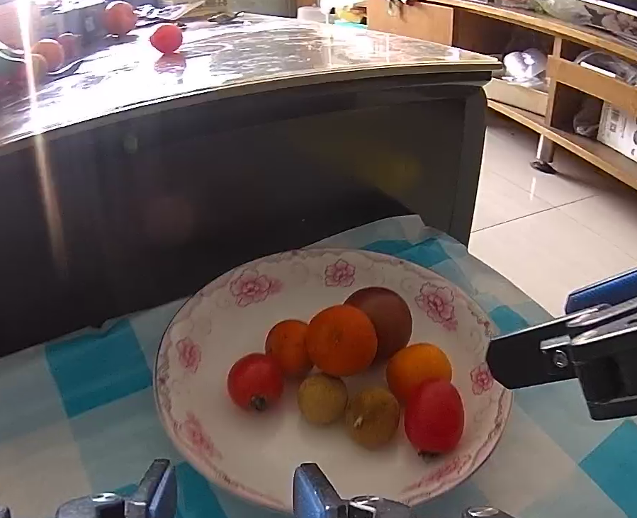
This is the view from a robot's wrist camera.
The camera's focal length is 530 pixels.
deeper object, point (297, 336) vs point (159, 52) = point (159, 52)
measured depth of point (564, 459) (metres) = 0.24
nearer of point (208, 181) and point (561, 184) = point (208, 181)
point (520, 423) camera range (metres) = 0.26
